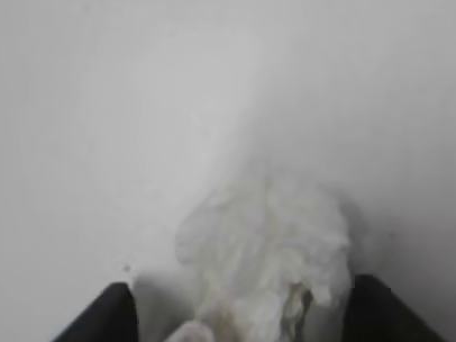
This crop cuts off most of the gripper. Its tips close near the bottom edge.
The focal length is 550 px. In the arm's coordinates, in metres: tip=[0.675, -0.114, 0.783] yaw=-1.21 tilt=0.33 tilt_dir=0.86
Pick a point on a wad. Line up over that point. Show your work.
Wad: at (263, 246)
Where the gripper would land: (244, 329)
Offset right in the image ≈ 0.006 m
Offset up in the image ≈ 0.020 m
Image right, in the arm's axes = (cos(yaw), sin(yaw)) = (cos(-1.21), sin(-1.21)) = (0.353, -0.936)
Image up, in the arm's axes = (-sin(yaw), cos(yaw)) = (0.936, 0.353)
Move = offset right * image right + offset up * image up = 0.006 * (0.353, -0.936) + 0.020 * (0.936, 0.353) = (0.021, 0.001) m
New position = tip + move = (0.675, -0.114) + (0.021, 0.001) = (0.696, -0.113) m
Length of the move = sqrt(0.021^2 + 0.001^2) = 0.021 m
Lined up before moving (within 0.02 m)? 0.021 >= 0.02, so no
